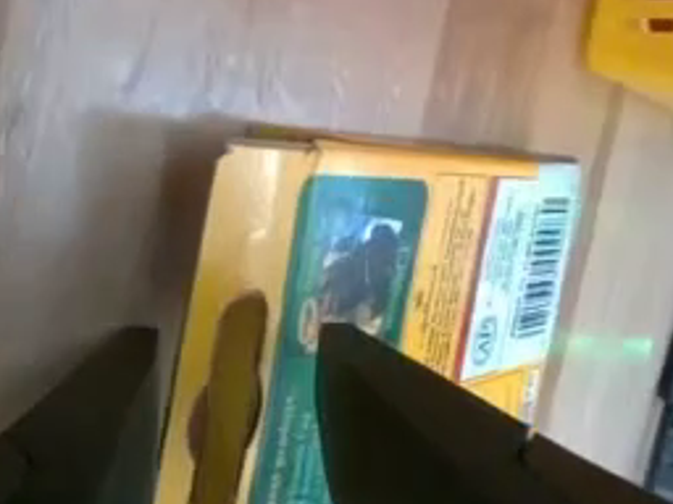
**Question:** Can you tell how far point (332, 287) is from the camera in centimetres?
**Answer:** 12.1 centimeters

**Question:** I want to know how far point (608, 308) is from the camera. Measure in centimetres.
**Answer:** 25.6 centimeters

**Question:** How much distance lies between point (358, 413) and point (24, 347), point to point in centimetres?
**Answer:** 3.6 centimeters

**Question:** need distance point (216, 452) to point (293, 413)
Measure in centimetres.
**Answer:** 1.5 centimeters

